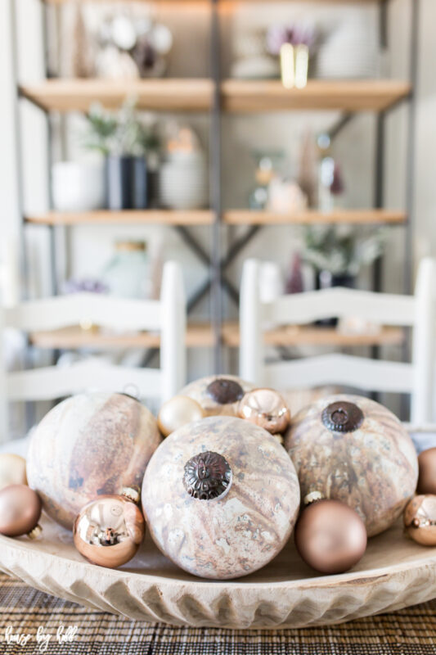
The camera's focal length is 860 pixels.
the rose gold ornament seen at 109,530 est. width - 0.054 metres.
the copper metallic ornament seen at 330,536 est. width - 0.056 metres.
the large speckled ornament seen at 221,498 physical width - 0.126 metres.
